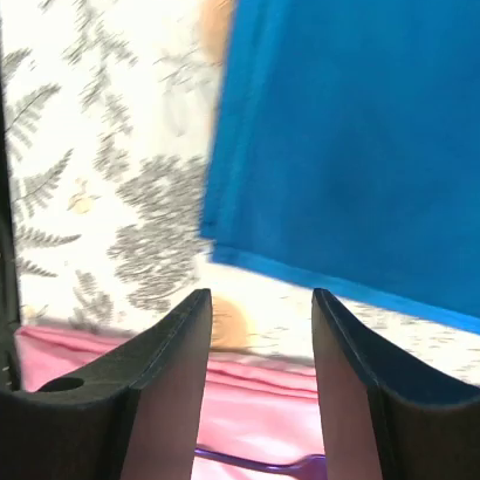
Relative to the end effector, the dark purple knife falls on the right.
The sideways correction needed to align the end effector with the cloth @ [426, 153] is 70 mm right.
The remaining forward travel before the fingers are even with the cloth @ [426, 153] is 73 mm.
